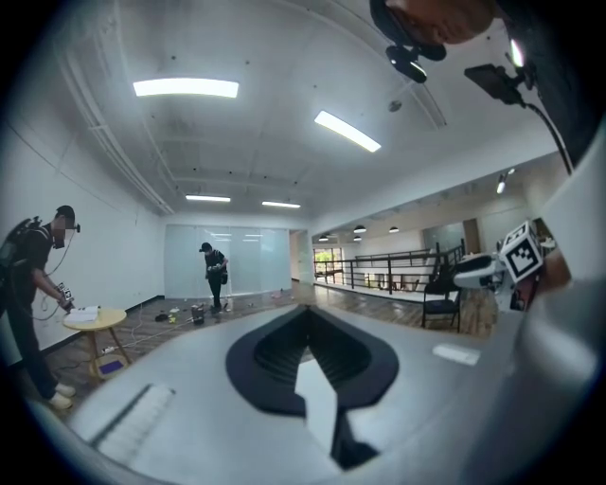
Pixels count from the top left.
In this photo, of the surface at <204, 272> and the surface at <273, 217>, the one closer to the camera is the surface at <204, 272>.
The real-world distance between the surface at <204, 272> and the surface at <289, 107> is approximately 4.50 metres.
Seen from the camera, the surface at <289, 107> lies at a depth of 1.85 metres.
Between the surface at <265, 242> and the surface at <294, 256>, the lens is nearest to the surface at <265, 242>.
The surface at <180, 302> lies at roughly 2.82 metres from the camera.
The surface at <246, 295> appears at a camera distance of 4.11 metres.
